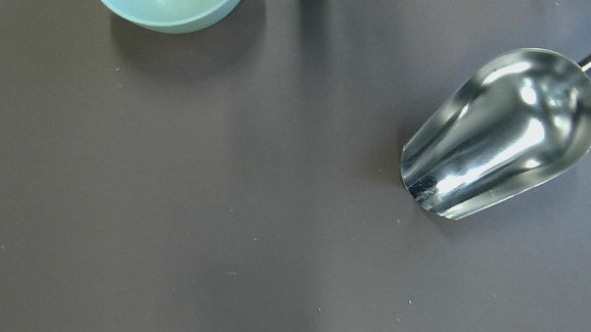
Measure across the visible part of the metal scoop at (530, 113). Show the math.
True span ≈ 9.7 cm
Endpoints: (501, 55), (560, 173)
Apparent span = √((560 - 501)² + (173 - 55)²) = 132 px
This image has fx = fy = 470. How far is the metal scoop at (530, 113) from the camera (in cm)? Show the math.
Distance = focal length × true span / apparent span = 470 × 9.7 / 132 = 34.5 cm
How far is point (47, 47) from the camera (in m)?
0.413
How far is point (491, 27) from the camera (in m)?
0.395
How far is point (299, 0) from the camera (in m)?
0.407
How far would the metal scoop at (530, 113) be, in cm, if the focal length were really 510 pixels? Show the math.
Distance = focal length × true span / apparent span = 510 × 9.7 / 132 = 37.5 cm
